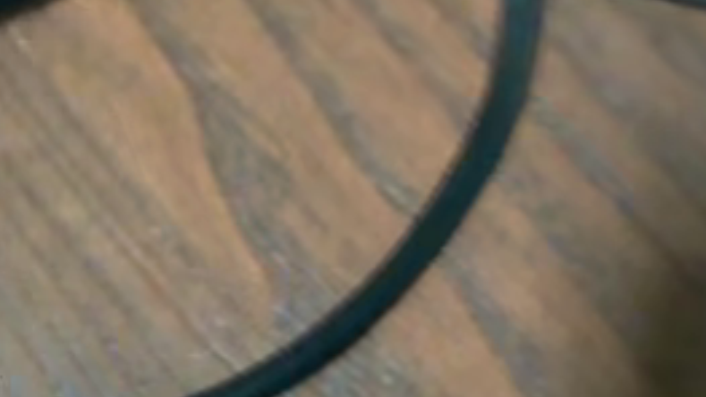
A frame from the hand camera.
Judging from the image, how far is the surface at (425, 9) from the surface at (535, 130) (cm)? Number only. 2.5
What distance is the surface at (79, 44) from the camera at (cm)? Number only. 12.7
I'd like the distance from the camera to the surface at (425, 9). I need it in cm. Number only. 13.5
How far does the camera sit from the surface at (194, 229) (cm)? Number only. 11.6
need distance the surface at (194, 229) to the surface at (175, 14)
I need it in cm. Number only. 3.6
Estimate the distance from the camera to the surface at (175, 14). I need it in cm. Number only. 13.0
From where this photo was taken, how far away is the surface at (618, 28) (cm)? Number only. 13.6
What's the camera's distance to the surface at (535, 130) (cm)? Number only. 12.7
